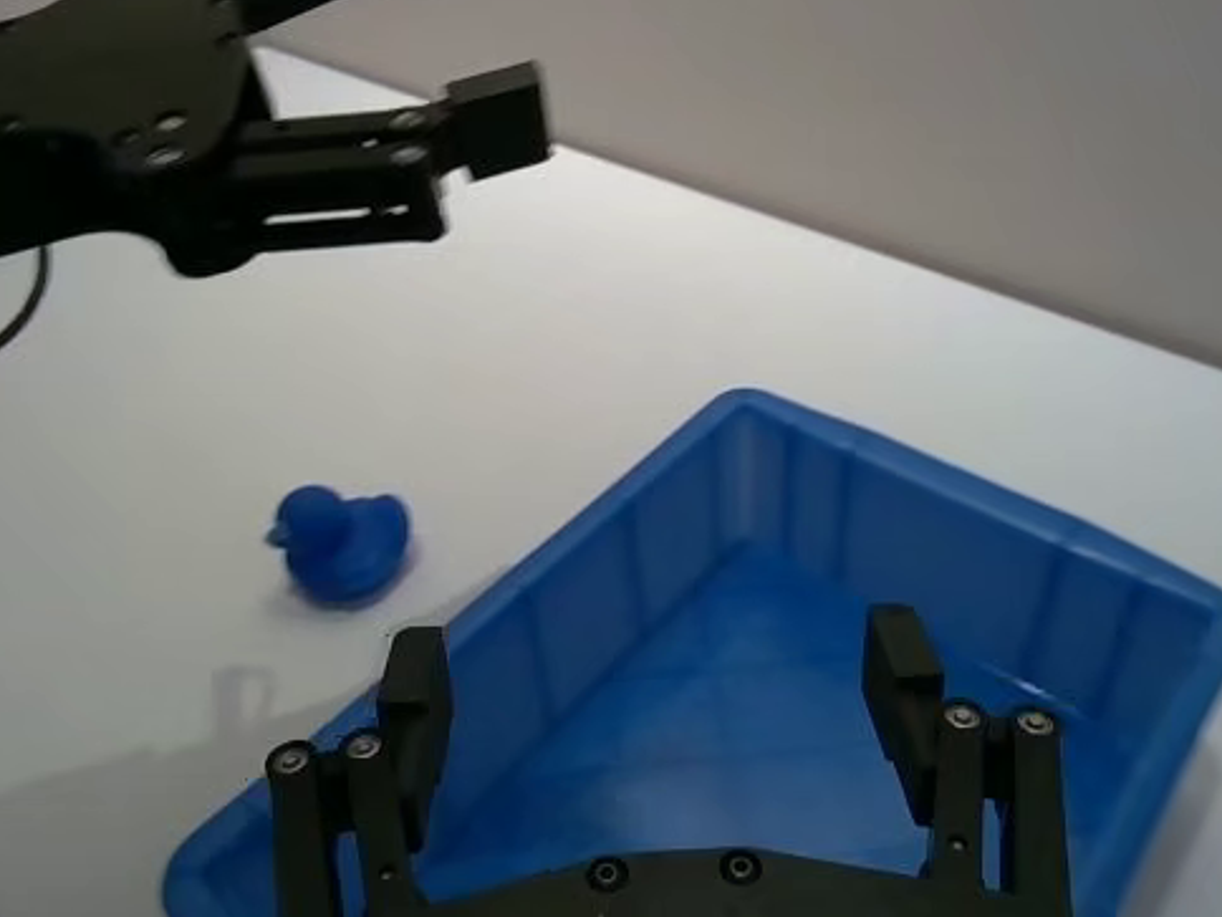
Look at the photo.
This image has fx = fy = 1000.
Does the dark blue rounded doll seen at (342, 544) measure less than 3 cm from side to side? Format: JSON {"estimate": false}
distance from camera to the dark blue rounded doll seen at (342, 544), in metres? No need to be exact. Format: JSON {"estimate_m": 0.38}
